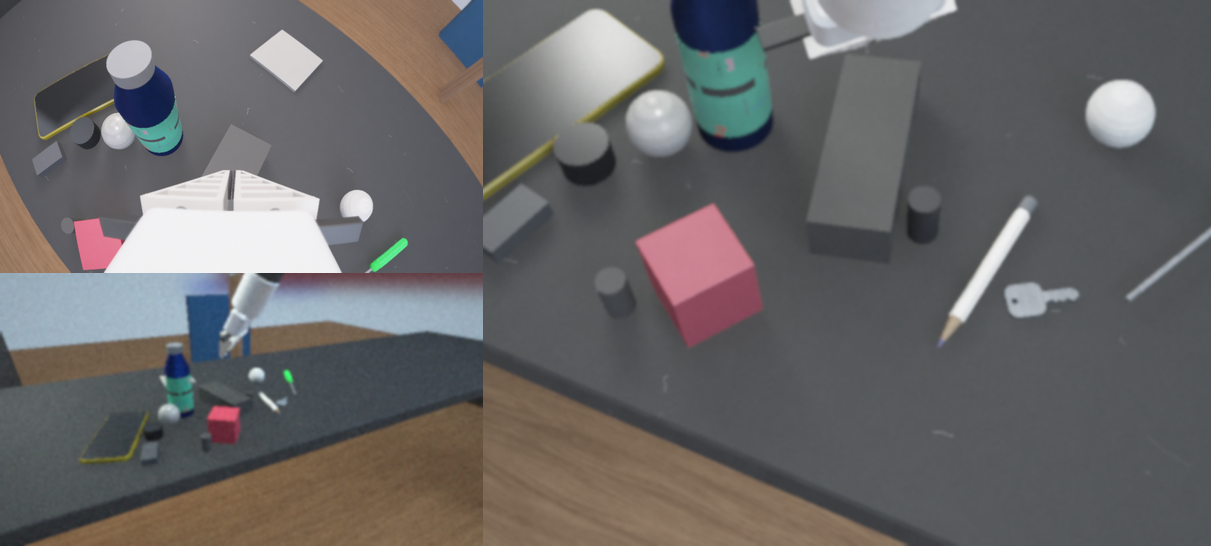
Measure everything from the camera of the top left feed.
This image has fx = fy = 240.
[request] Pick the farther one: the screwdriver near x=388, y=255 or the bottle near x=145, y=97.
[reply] the screwdriver
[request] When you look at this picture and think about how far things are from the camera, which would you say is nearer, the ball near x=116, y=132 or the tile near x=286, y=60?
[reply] the ball
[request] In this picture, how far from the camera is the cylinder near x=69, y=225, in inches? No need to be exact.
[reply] 7 in
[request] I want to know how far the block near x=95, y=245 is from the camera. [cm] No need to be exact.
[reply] 17 cm
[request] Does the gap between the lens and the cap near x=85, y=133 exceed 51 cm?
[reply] no
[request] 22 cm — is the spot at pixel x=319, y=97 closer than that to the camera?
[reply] no
